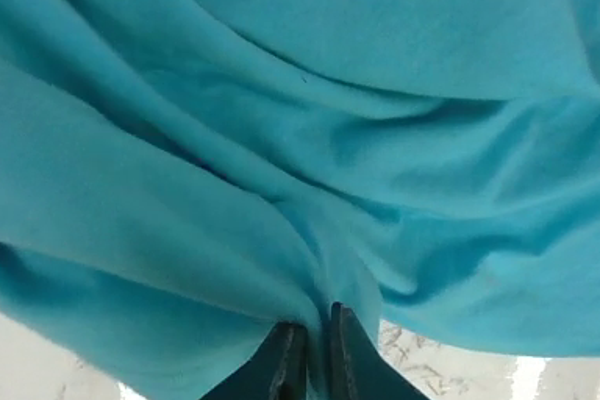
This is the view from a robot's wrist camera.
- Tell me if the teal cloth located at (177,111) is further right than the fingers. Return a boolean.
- false
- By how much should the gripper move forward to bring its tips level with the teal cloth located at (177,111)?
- 44 mm
